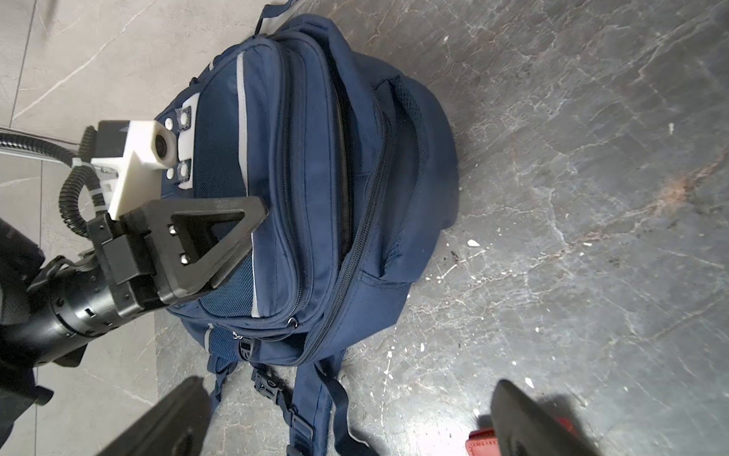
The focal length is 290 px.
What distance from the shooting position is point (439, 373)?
265mm

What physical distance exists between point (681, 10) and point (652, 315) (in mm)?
178

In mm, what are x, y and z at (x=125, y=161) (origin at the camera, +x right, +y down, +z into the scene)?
(-166, -43, 192)

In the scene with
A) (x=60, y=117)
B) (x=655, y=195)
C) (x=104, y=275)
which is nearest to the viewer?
(x=104, y=275)

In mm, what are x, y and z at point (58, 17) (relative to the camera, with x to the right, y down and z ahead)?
(-418, -270, 373)

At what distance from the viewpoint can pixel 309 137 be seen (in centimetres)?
21.2

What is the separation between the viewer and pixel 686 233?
0.184 meters

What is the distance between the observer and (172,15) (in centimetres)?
40.2

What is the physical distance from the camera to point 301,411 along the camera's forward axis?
340mm

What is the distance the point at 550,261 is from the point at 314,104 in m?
0.206

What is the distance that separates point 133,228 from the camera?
175 millimetres

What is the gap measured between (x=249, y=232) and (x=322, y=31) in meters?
0.153

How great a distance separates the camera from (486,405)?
0.242 m

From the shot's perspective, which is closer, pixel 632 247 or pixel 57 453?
pixel 632 247

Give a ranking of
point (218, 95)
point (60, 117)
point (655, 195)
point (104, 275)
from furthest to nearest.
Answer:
point (60, 117), point (218, 95), point (655, 195), point (104, 275)

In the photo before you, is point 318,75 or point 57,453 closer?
point 318,75

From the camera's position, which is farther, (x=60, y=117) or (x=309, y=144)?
(x=60, y=117)

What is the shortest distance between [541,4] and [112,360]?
936mm

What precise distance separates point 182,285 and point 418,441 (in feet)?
0.801

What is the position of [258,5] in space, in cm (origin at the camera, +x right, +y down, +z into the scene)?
(-15.6, -30.5, 41.4)

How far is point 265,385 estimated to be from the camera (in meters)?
0.381

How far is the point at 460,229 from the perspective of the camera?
0.259m

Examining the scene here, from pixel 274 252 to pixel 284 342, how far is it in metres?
0.095
